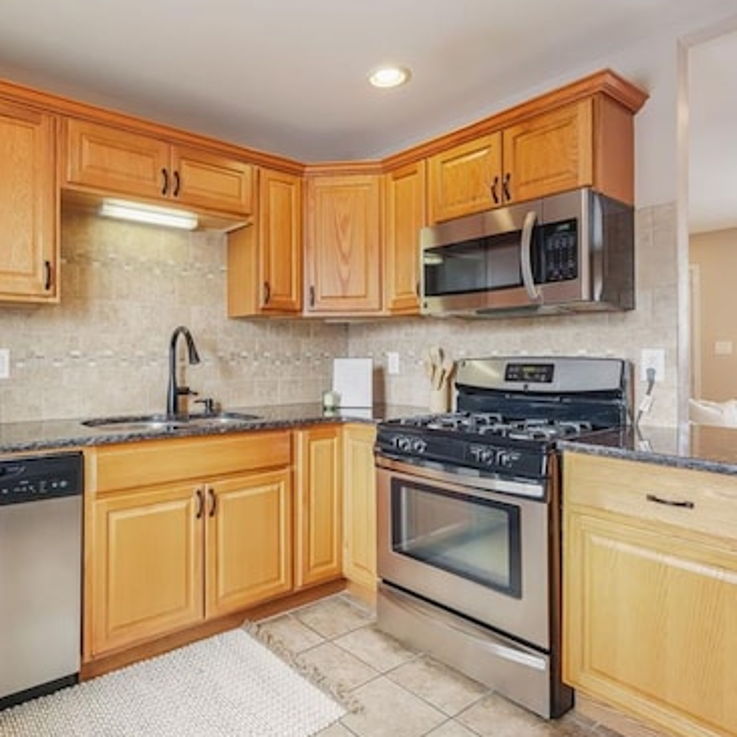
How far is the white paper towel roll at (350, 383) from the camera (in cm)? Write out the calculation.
Edges: (353, 357), (353, 409)
True size ≈ 29.4 cm
Apparent size = 409 - 357 = 52 px
Focal length ≈ 560 px
Distance = focal length × true size / apparent size = 560 × 29.4 / 52 = 316.6 cm
